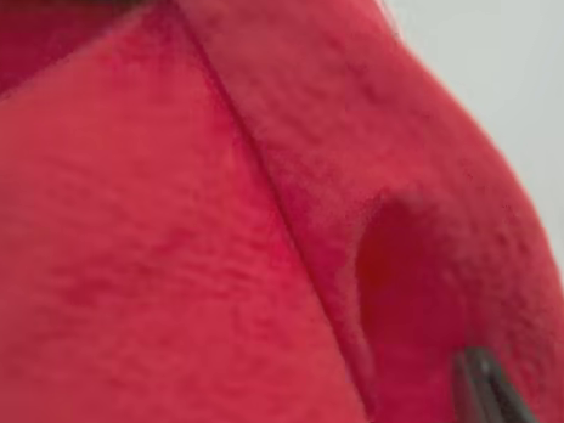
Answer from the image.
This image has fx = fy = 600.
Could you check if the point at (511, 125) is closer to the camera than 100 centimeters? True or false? true
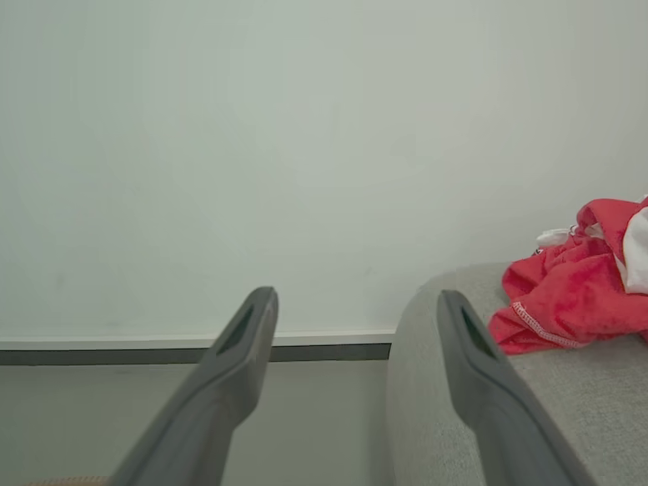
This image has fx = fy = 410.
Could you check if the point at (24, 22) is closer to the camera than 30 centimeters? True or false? false
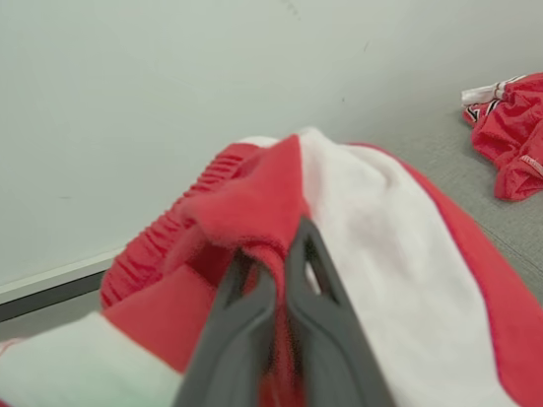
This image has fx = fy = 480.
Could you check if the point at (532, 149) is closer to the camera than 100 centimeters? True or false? true
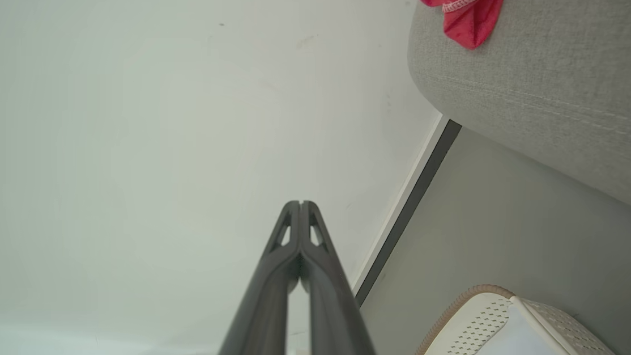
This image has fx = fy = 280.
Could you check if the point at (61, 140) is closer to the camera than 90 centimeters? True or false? true
